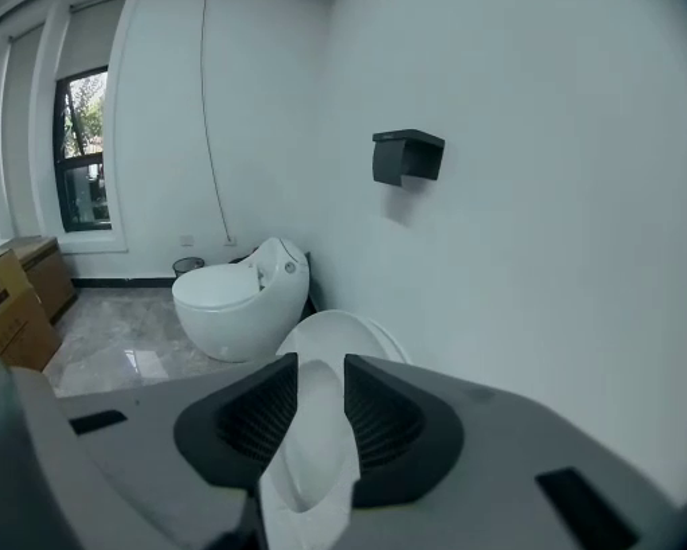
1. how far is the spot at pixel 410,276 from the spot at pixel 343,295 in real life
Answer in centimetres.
around 49.0 centimetres
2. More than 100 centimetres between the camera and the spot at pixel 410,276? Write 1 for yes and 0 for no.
0
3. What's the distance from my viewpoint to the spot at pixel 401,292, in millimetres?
around 638 millimetres
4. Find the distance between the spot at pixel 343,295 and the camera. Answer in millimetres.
around 1033 millimetres
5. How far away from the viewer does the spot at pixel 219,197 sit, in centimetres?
around 126.3 centimetres
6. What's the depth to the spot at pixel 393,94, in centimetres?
around 54.1 centimetres
